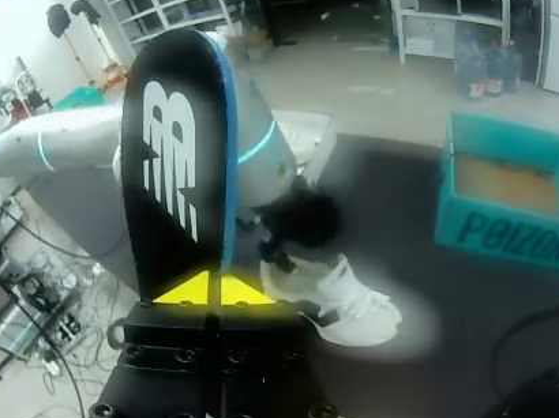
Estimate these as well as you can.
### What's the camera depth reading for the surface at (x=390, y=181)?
0.72 m

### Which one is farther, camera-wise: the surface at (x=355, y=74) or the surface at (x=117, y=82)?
The surface at (x=117, y=82)

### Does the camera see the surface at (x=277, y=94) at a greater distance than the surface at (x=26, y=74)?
Yes

